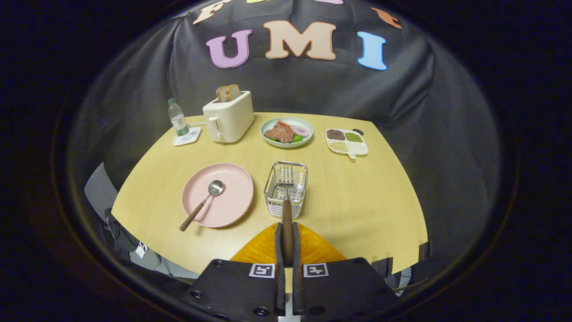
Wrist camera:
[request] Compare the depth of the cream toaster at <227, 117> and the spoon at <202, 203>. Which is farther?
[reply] The cream toaster.
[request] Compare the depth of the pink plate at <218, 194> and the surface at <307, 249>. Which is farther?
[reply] The pink plate at <218, 194>.
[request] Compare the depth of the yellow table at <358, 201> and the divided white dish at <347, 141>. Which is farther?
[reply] The divided white dish.
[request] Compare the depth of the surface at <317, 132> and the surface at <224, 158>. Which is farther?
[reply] The surface at <317, 132>.
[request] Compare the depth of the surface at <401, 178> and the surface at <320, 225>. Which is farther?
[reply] The surface at <401, 178>.
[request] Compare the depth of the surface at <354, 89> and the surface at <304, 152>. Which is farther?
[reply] The surface at <354, 89>.
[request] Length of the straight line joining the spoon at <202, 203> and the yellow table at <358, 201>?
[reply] 40 cm.
